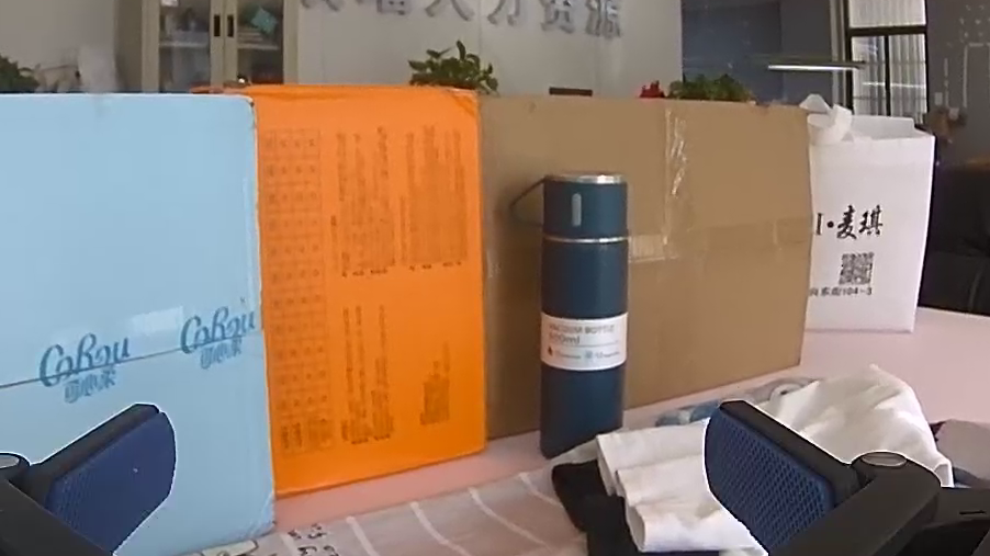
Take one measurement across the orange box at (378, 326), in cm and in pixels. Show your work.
True size ≈ 28.8 cm
Endpoints: (359, 86), (391, 474)
Apparent size = √((391 - 359)² + (474 - 86)²) = 389 px
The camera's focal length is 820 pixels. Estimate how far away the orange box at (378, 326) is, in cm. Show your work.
Depth = focal length × true size / apparent size = 820 × 28.8 / 389 = 60.7 cm
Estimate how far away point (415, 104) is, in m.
0.594
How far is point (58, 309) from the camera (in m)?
0.378
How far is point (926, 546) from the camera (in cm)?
8.2
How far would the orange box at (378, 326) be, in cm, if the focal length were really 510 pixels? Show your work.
Depth = focal length × true size / apparent size = 510 × 28.8 / 389 = 37.8 cm
